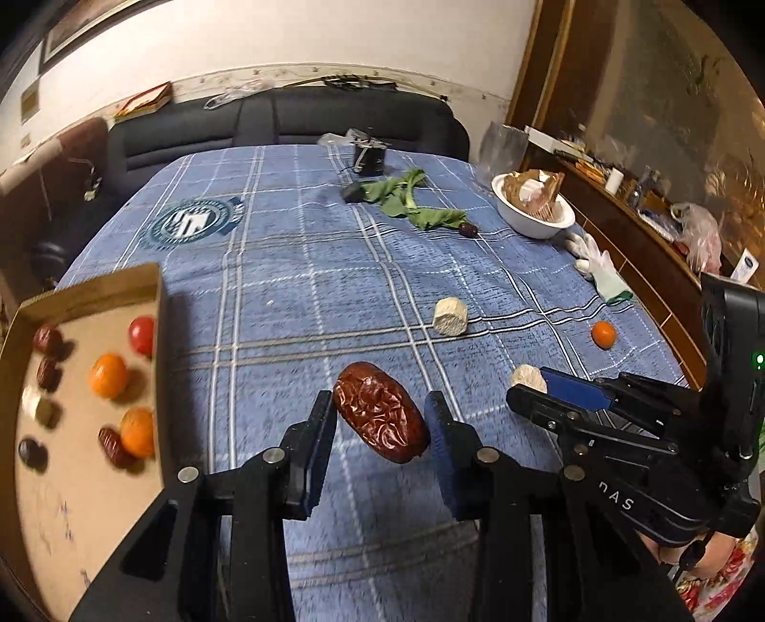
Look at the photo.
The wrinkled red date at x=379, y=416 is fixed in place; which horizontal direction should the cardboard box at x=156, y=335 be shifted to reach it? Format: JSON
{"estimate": "right"}
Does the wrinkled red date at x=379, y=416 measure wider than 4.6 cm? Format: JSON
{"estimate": false}
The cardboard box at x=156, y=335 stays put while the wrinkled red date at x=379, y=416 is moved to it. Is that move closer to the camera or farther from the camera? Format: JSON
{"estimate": "farther"}
